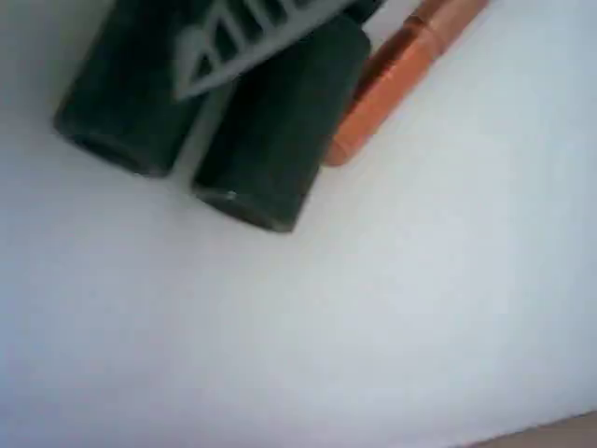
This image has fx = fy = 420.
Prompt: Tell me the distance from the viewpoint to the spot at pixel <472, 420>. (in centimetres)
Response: 14.4 centimetres

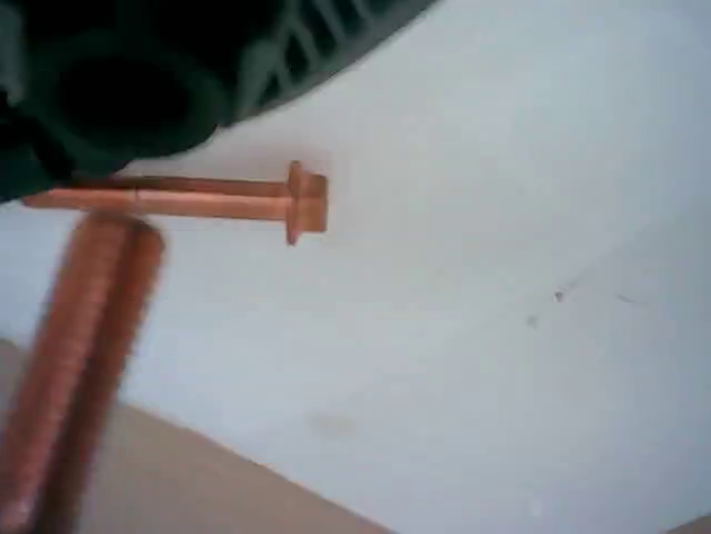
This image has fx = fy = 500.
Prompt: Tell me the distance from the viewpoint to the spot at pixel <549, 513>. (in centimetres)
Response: 20.0 centimetres

